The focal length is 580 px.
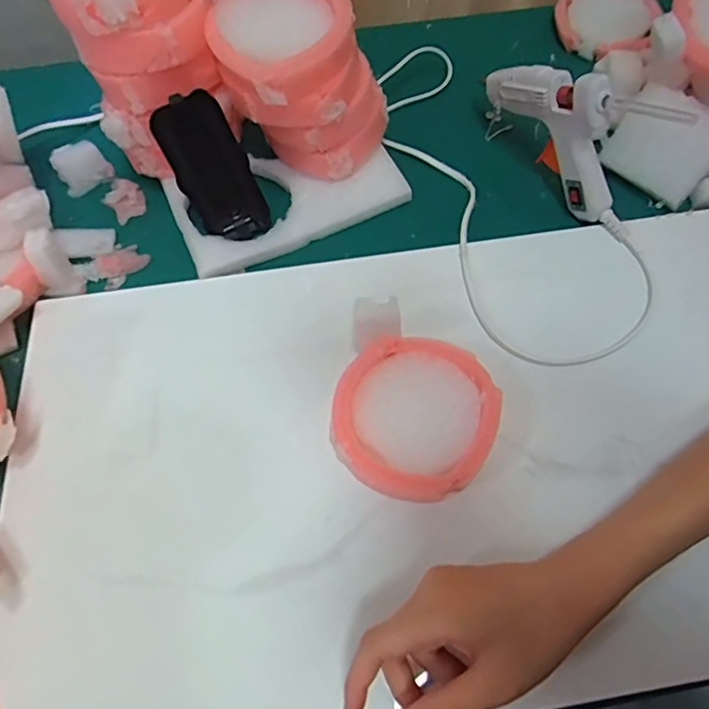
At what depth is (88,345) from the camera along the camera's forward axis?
0.416m

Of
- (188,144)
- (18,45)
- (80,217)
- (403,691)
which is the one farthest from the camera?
(18,45)

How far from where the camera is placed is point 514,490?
35.2 centimetres

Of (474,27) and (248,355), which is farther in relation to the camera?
(474,27)

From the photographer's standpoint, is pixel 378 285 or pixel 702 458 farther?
pixel 378 285

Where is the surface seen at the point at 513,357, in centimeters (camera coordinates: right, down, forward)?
(10.9, 0.2, 39.2)

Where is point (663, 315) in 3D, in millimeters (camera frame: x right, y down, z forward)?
(225, -28, 407)

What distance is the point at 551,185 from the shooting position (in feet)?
1.512

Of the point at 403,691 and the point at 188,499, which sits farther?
the point at 188,499

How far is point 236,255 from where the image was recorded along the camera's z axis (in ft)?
1.455

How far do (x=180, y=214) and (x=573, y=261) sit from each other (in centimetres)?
31.0

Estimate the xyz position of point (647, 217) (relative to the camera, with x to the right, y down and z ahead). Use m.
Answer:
(0.232, -0.108, 0.437)

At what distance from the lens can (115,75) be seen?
0.400 meters

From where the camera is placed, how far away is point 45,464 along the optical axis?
382 mm

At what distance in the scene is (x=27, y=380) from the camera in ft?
1.363

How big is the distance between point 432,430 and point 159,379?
7.35 inches

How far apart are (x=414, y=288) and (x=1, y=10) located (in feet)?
1.877

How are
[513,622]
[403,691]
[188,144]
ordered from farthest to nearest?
[188,144] → [403,691] → [513,622]

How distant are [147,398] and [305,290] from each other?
130mm

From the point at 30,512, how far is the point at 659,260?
455mm

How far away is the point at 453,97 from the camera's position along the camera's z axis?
533 mm

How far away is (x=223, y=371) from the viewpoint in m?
0.400

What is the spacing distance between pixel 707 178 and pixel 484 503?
0.316 m
